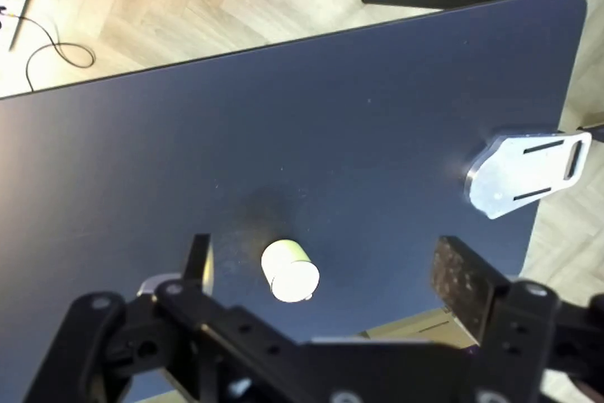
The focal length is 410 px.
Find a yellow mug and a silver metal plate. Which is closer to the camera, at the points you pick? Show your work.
Yellow mug: at (288, 271), depth ≈ 73.2 cm
Silver metal plate: at (520, 173), depth ≈ 87.3 cm
Compare the depths: 73.2 < 87.3
Closer to the camera: yellow mug
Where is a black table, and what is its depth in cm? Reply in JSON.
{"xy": [112, 168], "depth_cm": 65.8}
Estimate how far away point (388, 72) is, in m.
0.70
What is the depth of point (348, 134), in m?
0.74
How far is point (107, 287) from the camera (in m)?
0.76
